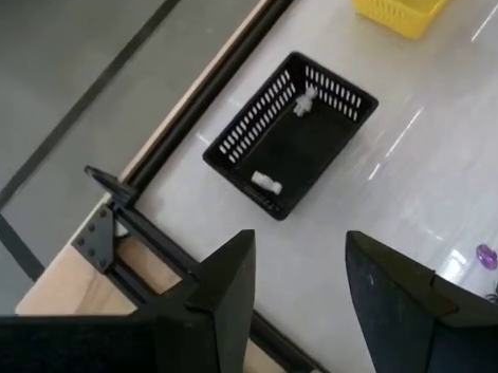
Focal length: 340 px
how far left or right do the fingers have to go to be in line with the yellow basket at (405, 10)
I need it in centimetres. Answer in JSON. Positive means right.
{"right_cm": 13.2}
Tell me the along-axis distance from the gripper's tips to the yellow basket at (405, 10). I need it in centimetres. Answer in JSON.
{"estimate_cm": 30.8}
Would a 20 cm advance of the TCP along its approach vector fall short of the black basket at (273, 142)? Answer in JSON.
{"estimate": true}
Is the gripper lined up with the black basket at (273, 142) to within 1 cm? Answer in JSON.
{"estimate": false}
